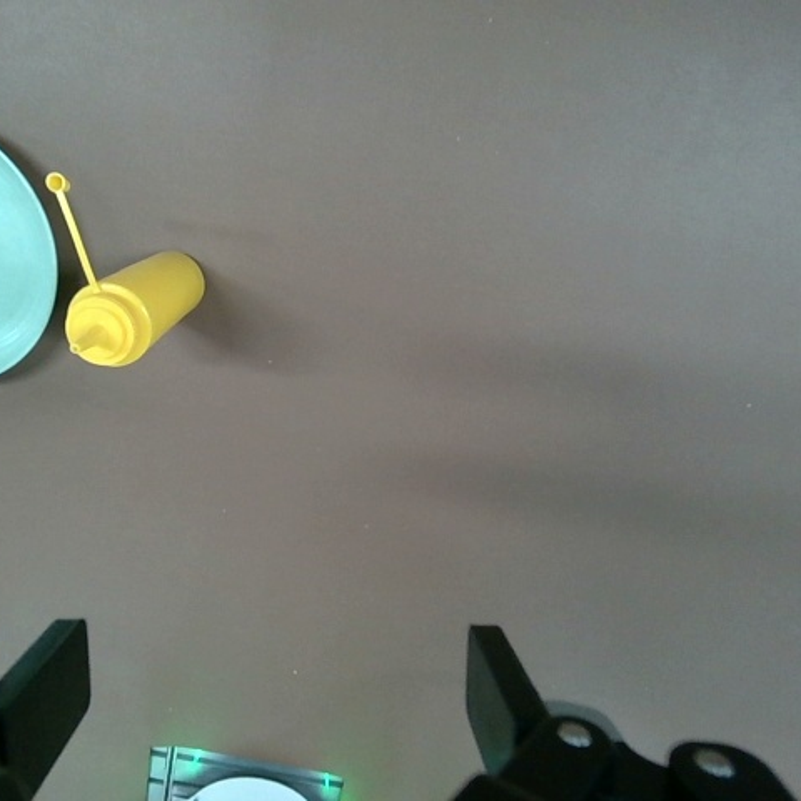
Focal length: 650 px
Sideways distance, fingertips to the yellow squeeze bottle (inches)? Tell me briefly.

3.8 inches to the left or so.

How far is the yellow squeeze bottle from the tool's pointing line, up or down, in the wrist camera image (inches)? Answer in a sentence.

The yellow squeeze bottle is 3.3 inches up.

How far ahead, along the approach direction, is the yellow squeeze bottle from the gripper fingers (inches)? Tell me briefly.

Around 7.4 inches forward.

